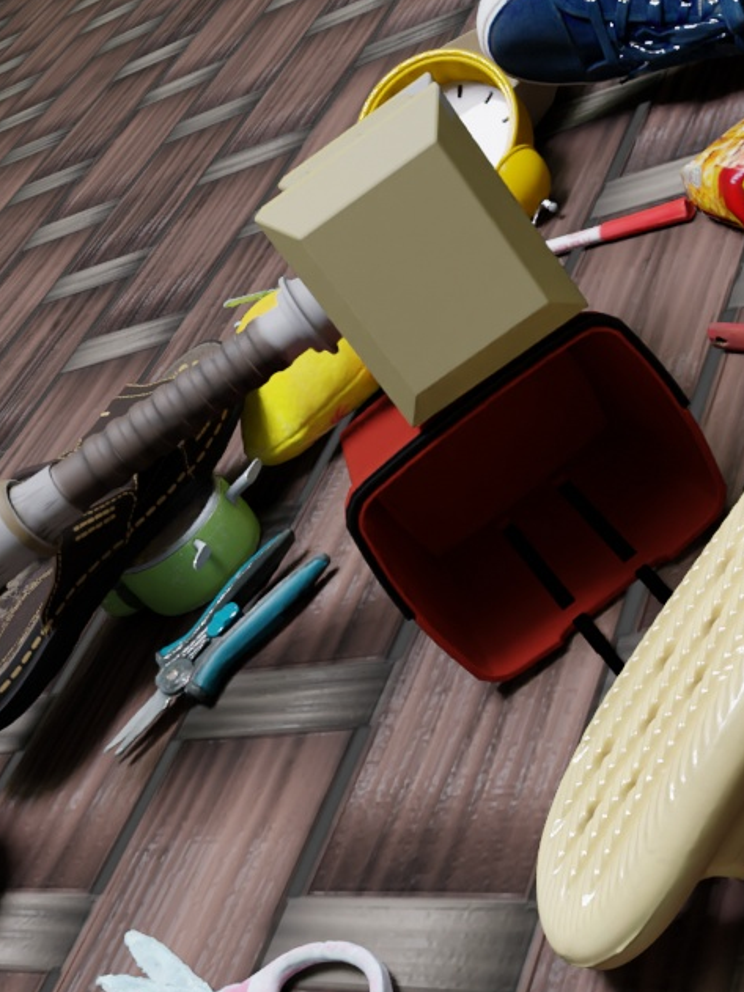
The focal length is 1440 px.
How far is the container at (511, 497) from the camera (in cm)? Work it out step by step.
Edges: (379, 582), (709, 443)
Physical size across the line of sight ≈ 15.0 cm
Size in pixels = √((709 - 379)² + (582 - 443)²) = 358 px
Distance = focal length × physical size / size in pixels = 1440 × 15.0 / 358 = 60.3 cm
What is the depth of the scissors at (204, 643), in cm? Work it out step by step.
Edges: (321, 553), (123, 756)
Physical size across the line of sight ≈ 14.8 cm
Size in pixels = √((321 - 123)² + (756 - 553)²) = 284 px
Distance = focal length × physical size / size in pixels = 1440 × 14.8 / 284 = 75.0 cm
